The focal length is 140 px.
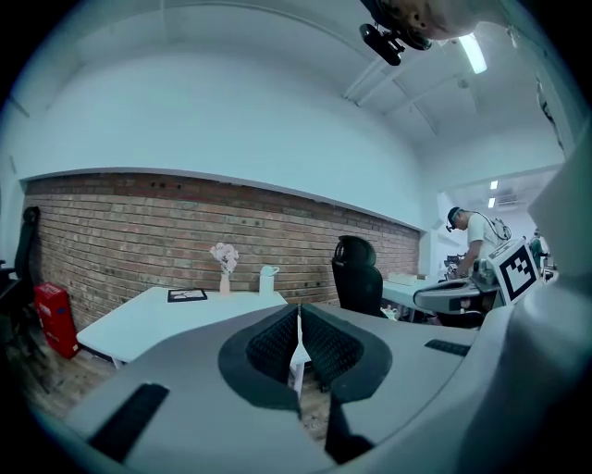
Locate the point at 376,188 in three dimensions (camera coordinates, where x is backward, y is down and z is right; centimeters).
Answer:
(-118.7, -45.5, 76.0)

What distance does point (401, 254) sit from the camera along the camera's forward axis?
1563 millimetres

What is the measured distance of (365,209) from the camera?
111.3 centimetres

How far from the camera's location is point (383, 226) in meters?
1.406

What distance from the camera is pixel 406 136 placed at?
5.747ft

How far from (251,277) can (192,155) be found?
79.5cm

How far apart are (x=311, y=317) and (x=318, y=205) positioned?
103.2 centimetres

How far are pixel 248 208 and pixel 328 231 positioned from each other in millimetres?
627

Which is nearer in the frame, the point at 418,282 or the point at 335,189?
the point at 335,189

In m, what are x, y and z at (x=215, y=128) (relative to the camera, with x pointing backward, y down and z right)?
(-0.643, -0.646, -0.484)

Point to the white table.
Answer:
(149, 316)

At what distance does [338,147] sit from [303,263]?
0.968m

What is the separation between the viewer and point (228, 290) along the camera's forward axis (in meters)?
0.718

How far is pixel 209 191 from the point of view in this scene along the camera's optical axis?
0.758 meters

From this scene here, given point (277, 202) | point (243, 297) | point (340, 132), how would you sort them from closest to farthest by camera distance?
point (243, 297), point (277, 202), point (340, 132)

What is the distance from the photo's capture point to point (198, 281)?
70.7 cm

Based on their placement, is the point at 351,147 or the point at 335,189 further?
the point at 351,147

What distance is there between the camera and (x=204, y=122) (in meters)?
0.613
